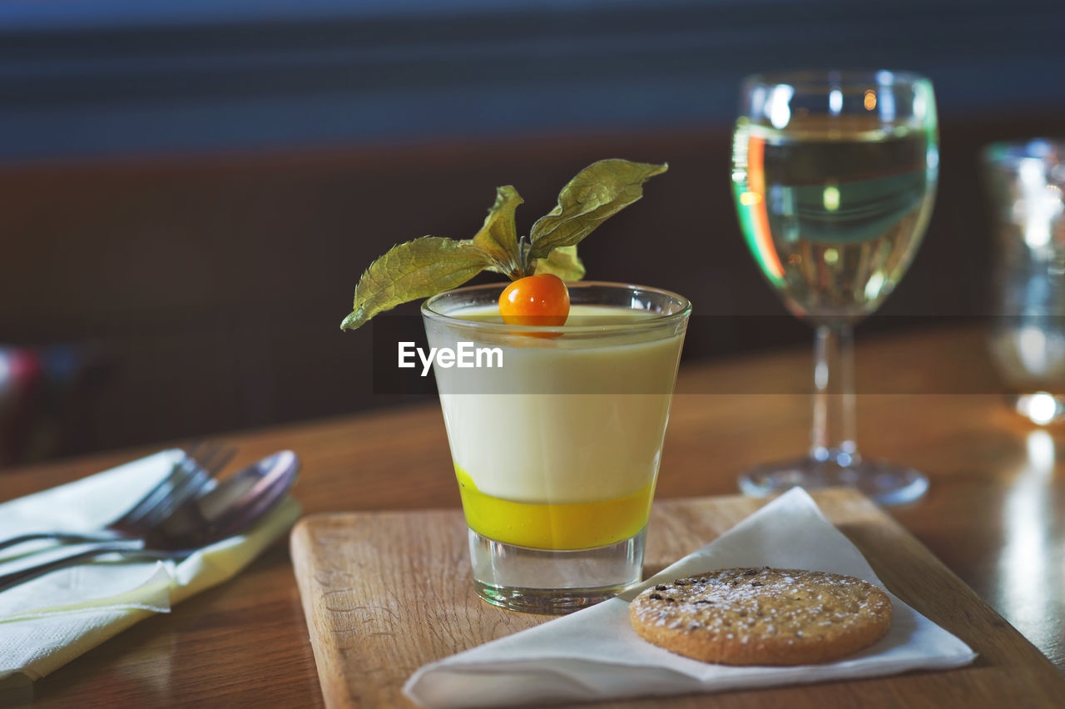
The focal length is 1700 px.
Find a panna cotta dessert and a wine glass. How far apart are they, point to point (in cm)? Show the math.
Panna cotta dessert: pixel (542, 389), depth ≈ 48.7 cm
Wine glass: pixel (835, 235), depth ≈ 61.7 cm
Gap across the image ≈ 12.0 cm
Depth gap = 61.7 - 48.7 = 13.0 cm
Total distance = √(gap across the image² + depth gap²) = √(12.0² + 13.0²) = 17.7 cm
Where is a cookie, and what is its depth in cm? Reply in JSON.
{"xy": [761, 616], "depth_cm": 45.9}
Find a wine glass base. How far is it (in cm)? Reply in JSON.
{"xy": [837, 477], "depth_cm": 63.5}
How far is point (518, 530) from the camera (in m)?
0.504
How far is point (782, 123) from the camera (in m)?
0.624
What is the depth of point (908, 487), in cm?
62.0
